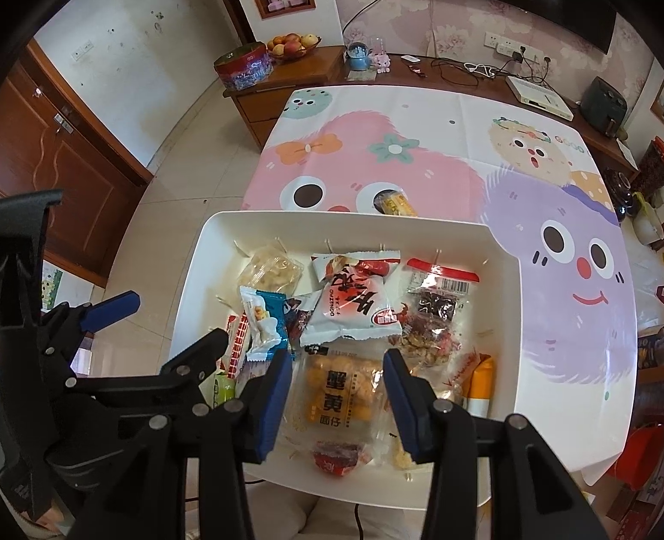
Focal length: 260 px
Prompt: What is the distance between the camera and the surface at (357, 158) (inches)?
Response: 14.4 inches.

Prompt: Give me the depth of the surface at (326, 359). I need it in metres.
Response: 0.229 metres.

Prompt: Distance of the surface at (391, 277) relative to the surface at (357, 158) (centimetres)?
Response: 19.4 centimetres.

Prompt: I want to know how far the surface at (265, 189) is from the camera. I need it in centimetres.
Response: 37.6 centimetres.

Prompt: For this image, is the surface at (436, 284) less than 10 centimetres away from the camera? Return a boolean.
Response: False

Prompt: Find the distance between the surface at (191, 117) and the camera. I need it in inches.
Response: 70.8 inches.

